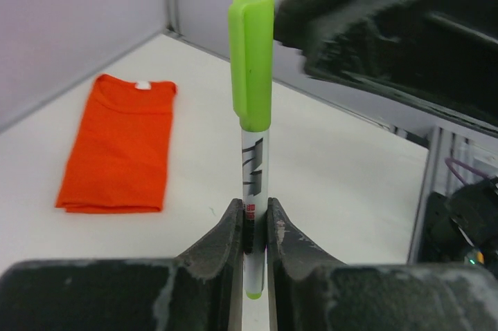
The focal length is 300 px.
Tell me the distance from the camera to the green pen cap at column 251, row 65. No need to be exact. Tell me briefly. I'd say 0.09 m.
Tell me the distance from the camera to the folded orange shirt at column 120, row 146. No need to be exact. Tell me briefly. I'd say 0.51 m.
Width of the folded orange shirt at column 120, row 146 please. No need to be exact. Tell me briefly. Approximately 0.15 m.
